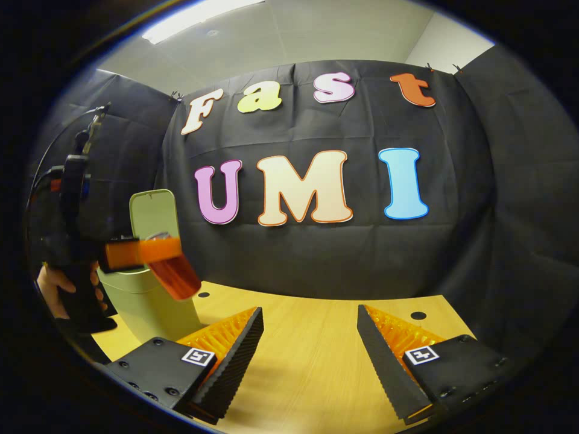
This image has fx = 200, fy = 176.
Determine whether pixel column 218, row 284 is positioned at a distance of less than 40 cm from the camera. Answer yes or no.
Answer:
No
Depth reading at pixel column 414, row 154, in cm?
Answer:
The depth is 56.6 cm.
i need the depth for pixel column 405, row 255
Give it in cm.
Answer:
58.6 cm from the camera.
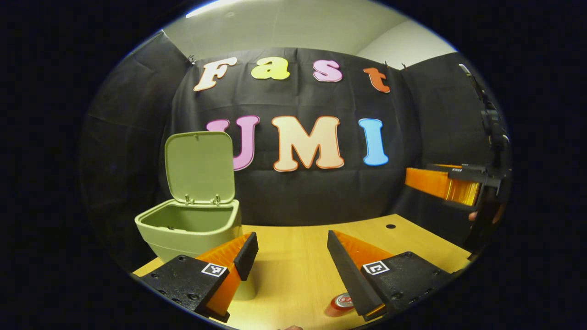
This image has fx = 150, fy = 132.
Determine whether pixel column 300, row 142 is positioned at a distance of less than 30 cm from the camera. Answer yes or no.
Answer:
No
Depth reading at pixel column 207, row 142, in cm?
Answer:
The depth is 30.1 cm.
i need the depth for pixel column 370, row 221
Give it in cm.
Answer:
65.5 cm from the camera.
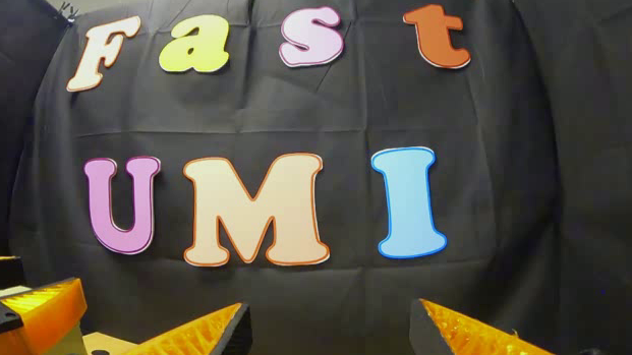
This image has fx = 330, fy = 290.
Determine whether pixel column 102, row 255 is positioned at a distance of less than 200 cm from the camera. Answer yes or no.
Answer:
Yes
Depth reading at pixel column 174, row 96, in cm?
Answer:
The depth is 84.2 cm.
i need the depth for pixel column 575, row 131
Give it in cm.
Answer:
63.6 cm from the camera.
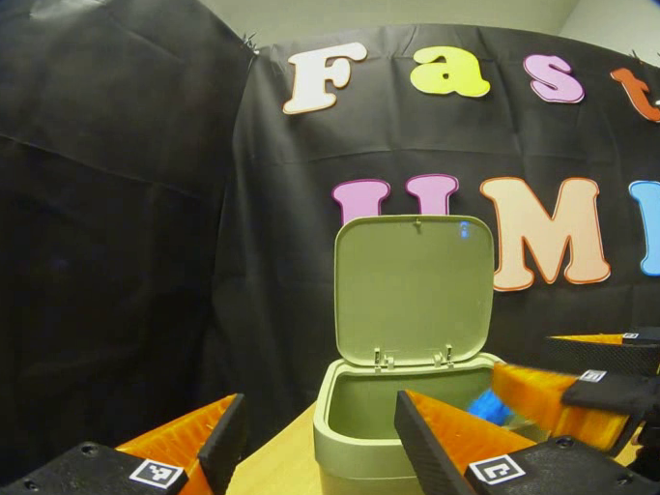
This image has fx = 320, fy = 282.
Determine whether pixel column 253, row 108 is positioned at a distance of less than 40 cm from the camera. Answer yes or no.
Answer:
No
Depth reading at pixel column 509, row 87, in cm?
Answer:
The depth is 64.9 cm.
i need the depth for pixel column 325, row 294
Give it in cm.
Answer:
79.2 cm from the camera.
